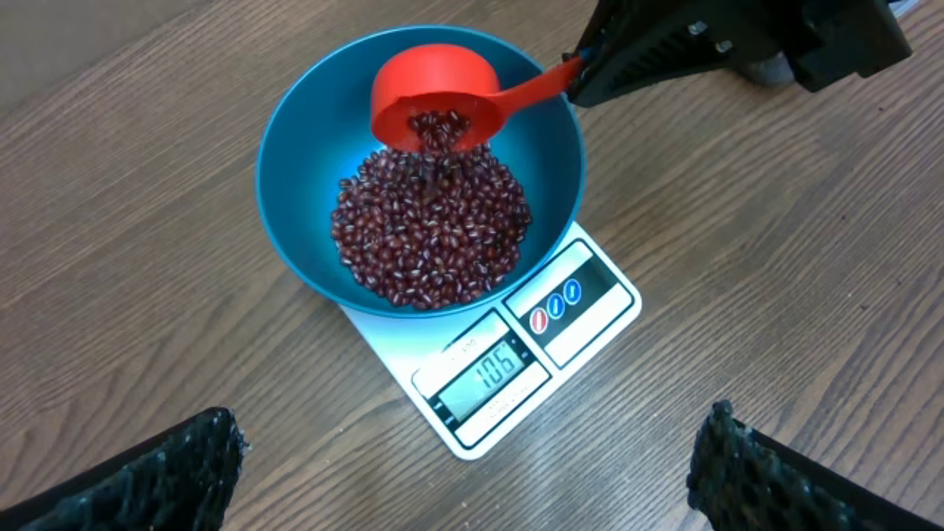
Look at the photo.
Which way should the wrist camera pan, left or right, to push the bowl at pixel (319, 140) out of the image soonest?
Right
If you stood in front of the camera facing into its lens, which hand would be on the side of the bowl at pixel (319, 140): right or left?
Right
